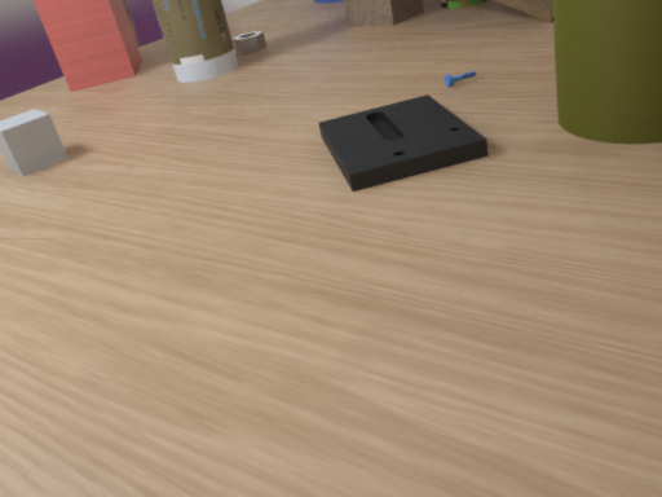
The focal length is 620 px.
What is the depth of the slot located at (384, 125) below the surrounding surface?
0.5 centimeters

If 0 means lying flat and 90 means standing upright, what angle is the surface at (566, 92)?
88 deg

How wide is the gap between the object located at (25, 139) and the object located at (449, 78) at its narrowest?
24.3 centimeters

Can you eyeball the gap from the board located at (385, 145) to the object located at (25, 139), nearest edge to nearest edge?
17.5 centimeters

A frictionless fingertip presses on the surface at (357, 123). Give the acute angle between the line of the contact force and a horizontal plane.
90 deg

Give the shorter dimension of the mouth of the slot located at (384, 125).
1.0 centimeters

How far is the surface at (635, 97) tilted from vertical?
2 deg

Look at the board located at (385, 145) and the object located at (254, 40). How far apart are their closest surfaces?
27.4 centimeters

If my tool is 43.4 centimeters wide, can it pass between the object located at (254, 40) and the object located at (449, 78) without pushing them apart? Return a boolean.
False

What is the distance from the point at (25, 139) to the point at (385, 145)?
23.3 centimeters

